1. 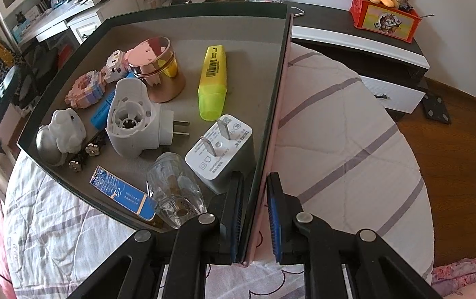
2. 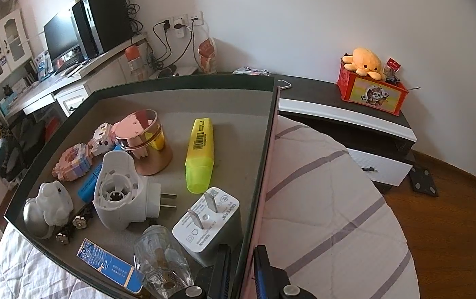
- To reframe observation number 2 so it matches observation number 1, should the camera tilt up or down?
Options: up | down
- down
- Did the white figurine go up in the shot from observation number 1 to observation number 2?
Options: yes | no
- no
